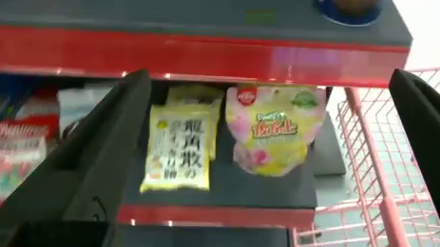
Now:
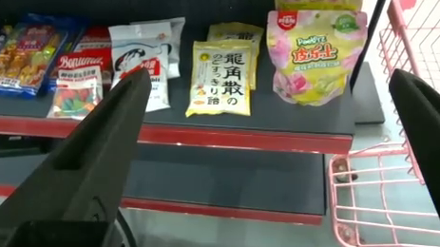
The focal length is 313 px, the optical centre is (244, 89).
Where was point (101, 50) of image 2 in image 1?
[47, 118]
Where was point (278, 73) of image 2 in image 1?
[239, 146]
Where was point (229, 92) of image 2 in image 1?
[187, 164]
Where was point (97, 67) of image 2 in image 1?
[41, 138]
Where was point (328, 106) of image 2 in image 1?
[289, 177]
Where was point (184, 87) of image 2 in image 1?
[140, 159]
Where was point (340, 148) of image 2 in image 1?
[304, 222]
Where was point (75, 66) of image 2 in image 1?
[16, 135]
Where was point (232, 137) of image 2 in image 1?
[190, 213]
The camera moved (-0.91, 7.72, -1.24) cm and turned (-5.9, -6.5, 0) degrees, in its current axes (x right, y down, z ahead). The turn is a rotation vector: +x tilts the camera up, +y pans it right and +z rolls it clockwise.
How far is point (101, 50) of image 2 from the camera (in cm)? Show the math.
Match in image 1: (47, 118)
Lens distortion: small
Without the rotation = (47, 118) rotated by (5.9, 6.5, 0) degrees = (94, 85)
Parallax in y = 85 − 50 = 35 px
Pixels from centre = 85 − 89 = -4 px
Depth = (focal length × move down − pixels from centre × move ahead) ÷ parallax = (313 × 7.72 − (-4) × (-1.24)) ÷ 35 = (2416.36 − 4.96) ÷ 35 = 2411.4 ÷ 35 = 68.9 cm
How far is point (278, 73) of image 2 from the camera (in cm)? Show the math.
Match in image 1: (239, 146)
Lens distortion: small
Without the rotation = (239, 146) rotated by (5.9, 6.5, 0) degrees = (274, 113)
Parallax in y = 113 − 73 = 40 px
Pixels from centre = 113 − 89 = 24 px
Depth = (focal length × move down − pixels from centre × move ahead) ÷ parallax = (313 × 7.72 − 24 × (-1.24)) ÷ 40 = (2416.36 − (-29.76)) ÷ 40 = 2446.12 ÷ 40 = 61.2 cm
